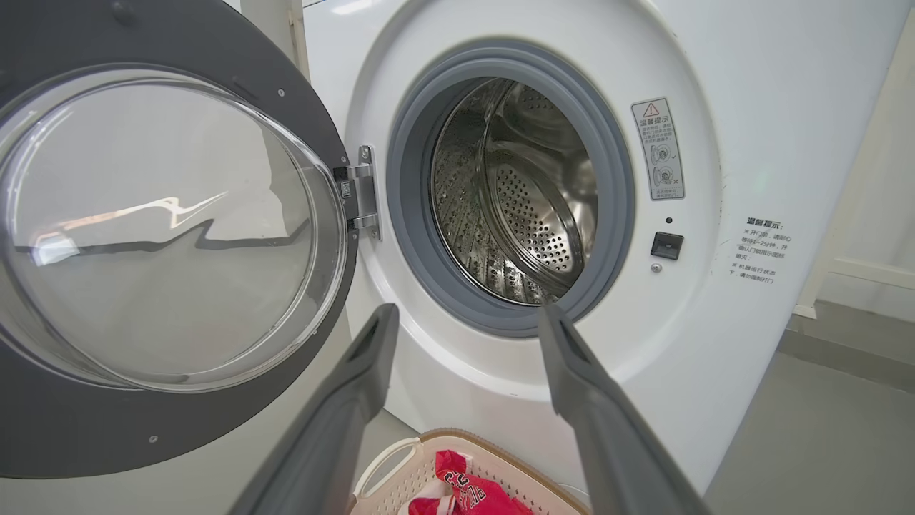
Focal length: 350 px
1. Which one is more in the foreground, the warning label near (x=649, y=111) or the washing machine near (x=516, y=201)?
warning label
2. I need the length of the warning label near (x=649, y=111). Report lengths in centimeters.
8.1
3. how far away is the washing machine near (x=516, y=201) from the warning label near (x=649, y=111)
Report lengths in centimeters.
46.6
